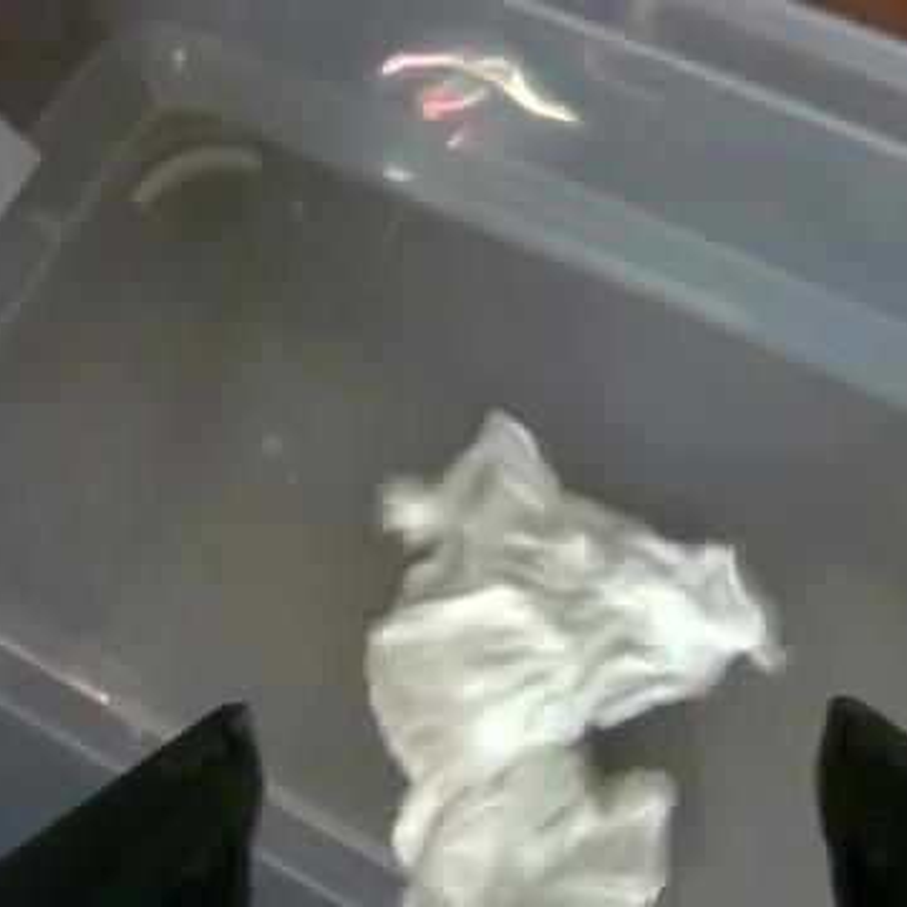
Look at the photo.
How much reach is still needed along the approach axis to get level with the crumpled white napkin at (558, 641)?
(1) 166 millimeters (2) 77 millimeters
(2)

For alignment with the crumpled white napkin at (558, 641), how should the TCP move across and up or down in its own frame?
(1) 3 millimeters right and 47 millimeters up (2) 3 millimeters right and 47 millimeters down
(2)

